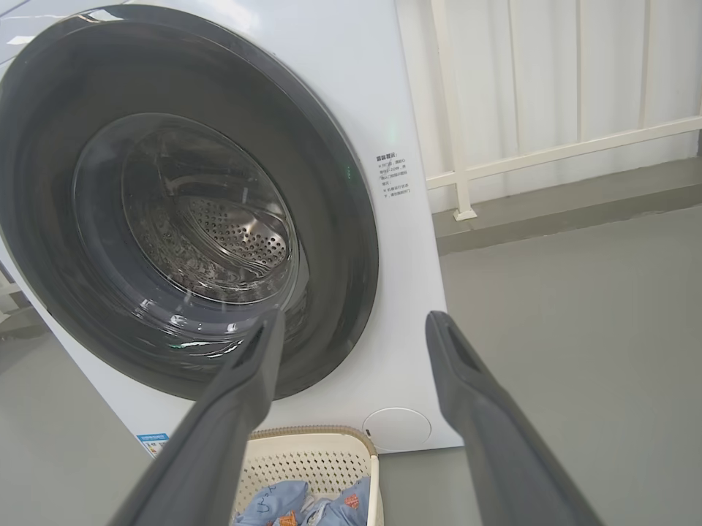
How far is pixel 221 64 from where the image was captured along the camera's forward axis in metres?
0.325

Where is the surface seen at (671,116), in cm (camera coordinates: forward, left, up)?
(121.5, -106.3, 48.7)

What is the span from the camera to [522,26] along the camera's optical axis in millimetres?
1152

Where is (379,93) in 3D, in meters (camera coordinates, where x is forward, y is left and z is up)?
(0.369, -0.028, 0.167)

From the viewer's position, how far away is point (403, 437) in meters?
0.576

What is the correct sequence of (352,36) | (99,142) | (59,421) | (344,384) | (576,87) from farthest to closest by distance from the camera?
1. (576,87)
2. (59,421)
3. (344,384)
4. (99,142)
5. (352,36)

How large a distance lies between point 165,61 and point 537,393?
74.7 centimetres

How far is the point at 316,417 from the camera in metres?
0.567

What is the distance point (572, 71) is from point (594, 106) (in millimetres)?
136

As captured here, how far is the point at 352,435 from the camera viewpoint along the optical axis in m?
0.517

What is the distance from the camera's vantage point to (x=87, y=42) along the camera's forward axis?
0.327 m

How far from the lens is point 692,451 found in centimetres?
49.5

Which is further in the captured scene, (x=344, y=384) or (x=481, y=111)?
(x=481, y=111)

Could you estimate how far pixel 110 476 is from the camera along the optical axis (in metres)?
0.732

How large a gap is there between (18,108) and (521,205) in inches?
53.40

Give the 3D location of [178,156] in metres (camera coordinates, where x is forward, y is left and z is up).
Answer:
(0.456, 0.215, 0.132)

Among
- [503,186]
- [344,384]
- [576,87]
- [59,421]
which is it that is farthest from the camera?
[503,186]

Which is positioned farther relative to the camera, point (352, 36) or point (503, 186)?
point (503, 186)

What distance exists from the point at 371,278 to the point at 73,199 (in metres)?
0.384

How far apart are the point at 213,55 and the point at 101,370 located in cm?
51.8

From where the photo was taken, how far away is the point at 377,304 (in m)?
0.468

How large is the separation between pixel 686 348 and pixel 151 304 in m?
0.947

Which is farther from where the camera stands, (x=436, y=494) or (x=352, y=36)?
(x=436, y=494)
